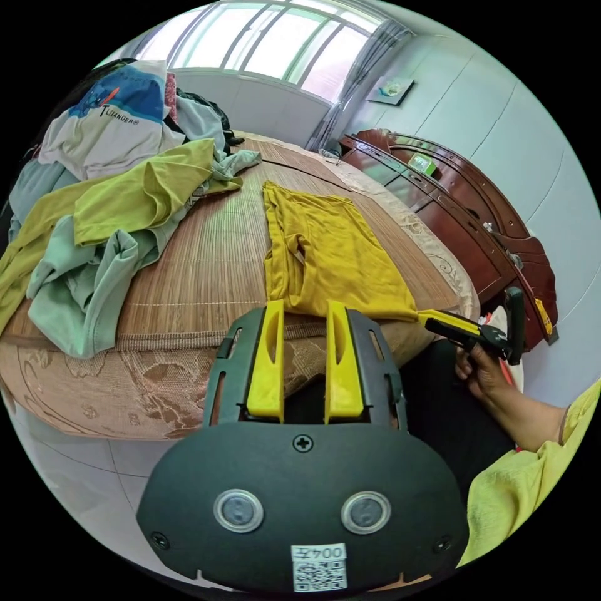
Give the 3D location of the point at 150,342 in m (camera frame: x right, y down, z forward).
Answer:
(-0.157, 0.038, 0.136)

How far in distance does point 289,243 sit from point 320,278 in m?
0.076

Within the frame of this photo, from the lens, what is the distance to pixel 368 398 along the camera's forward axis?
64mm

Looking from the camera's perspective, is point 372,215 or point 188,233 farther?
point 372,215

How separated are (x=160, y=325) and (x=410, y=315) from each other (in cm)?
41.9

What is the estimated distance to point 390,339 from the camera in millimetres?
301

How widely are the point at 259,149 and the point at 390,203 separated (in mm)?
926

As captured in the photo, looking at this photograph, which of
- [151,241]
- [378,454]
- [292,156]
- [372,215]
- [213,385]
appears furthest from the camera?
[292,156]

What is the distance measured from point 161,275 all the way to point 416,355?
567 millimetres

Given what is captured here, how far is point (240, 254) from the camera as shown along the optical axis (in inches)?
10.32

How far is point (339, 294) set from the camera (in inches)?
11.11

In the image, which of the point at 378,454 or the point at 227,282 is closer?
the point at 378,454

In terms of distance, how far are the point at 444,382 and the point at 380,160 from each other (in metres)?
1.810

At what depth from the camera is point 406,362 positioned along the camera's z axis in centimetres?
39.2

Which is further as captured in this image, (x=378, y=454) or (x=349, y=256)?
(x=349, y=256)

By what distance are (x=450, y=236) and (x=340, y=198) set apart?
817 millimetres

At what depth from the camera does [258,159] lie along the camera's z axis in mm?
577

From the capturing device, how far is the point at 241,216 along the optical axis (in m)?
0.329

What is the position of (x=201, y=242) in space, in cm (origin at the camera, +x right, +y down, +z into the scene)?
(-16.7, -10.1, 24.6)

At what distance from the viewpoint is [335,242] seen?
38.5 cm

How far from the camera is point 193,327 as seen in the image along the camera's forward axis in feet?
0.553

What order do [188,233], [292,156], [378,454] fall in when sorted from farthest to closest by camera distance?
[292,156]
[188,233]
[378,454]

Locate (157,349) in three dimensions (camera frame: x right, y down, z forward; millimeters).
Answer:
(-148, 45, 137)
